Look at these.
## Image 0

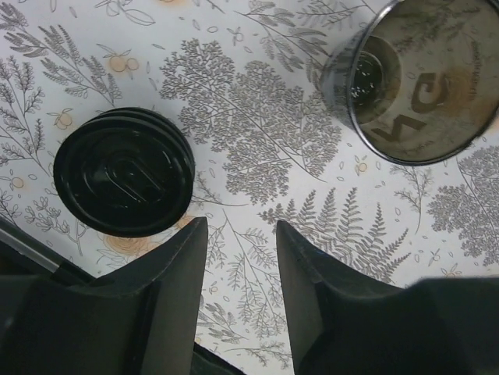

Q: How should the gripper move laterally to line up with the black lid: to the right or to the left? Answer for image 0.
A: Left
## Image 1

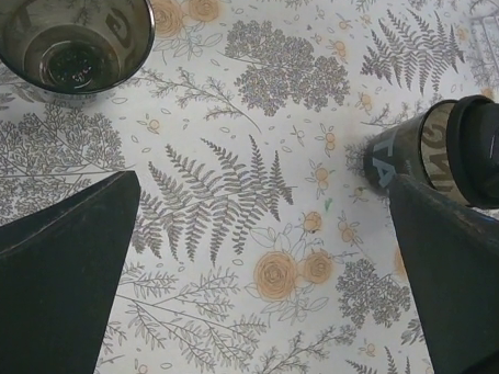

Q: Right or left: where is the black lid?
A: Right
